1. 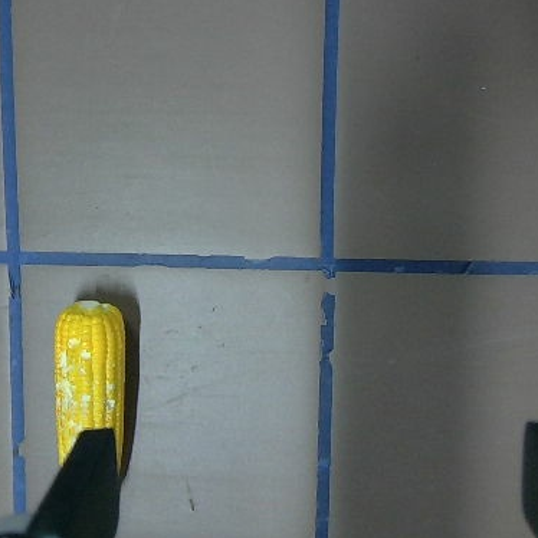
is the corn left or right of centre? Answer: left
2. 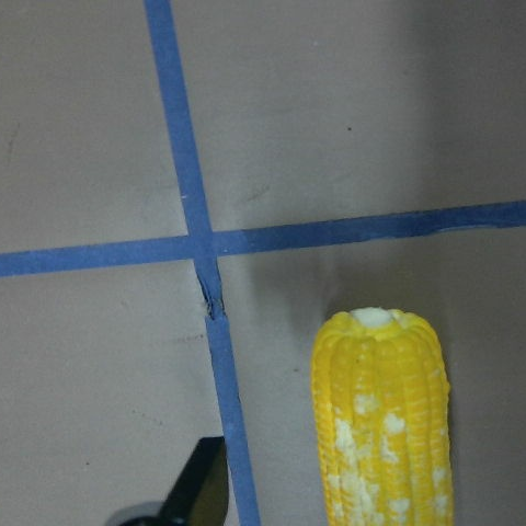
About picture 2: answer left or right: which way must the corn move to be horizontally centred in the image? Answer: left
